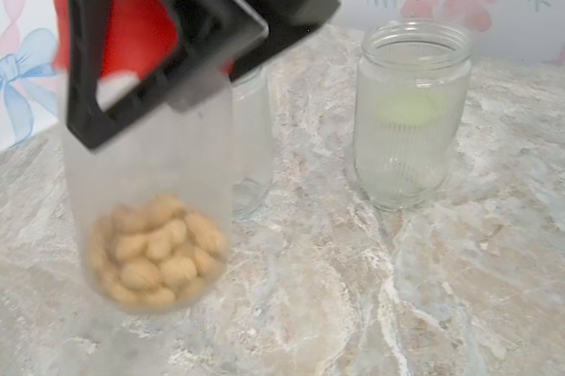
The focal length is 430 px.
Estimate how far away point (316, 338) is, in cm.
29.3
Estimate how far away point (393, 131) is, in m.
0.330
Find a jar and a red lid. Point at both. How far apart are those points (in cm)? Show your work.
Jar: pixel (414, 70), depth ~ 29.6 cm
Red lid: pixel (143, 35), depth ~ 14.2 cm
Offset across the image ~ 15.6 cm
Depth offset = 29.6 - 14.2 = 15.4 cm
Distance = sqrt(offset across the image**2 + depth offset**2) = sqrt(15.6**2 + 15.4**2) = 21.9 cm
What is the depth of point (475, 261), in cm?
32.4
